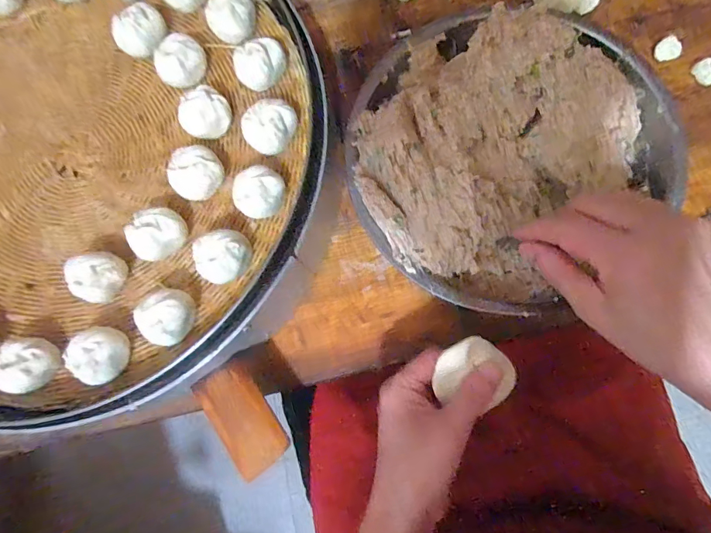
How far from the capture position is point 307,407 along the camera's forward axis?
1.733 feet

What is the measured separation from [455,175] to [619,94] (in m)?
0.161

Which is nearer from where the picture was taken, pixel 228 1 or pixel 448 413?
pixel 448 413

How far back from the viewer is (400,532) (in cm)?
29.5

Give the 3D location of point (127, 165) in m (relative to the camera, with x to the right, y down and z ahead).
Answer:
(-0.201, -0.089, 0.397)

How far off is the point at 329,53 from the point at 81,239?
30.2cm

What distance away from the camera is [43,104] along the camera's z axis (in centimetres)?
41.4

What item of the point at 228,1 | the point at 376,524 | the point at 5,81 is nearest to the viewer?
the point at 376,524

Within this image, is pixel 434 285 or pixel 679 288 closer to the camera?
pixel 679 288

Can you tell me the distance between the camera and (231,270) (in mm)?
339

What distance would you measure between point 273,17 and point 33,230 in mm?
283

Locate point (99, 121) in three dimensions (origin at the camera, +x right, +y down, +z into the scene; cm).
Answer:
(-23.1, -13.1, 40.8)

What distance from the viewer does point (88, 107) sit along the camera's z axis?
1.350 ft

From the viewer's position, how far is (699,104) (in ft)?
1.370

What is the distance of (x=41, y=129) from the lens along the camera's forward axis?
40.5 cm

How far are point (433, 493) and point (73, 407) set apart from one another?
28.5cm

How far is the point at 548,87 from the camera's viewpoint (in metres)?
0.336

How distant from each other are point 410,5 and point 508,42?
18.2cm

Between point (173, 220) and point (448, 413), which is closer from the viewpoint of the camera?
point (448, 413)

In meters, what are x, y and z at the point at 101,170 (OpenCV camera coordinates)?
(-0.222, -0.084, 0.396)

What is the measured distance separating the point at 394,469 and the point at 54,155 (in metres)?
0.390

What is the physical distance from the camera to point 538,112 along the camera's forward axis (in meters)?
0.339

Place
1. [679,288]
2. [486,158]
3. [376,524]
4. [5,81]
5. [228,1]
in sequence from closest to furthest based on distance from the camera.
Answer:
[679,288]
[376,524]
[486,158]
[228,1]
[5,81]
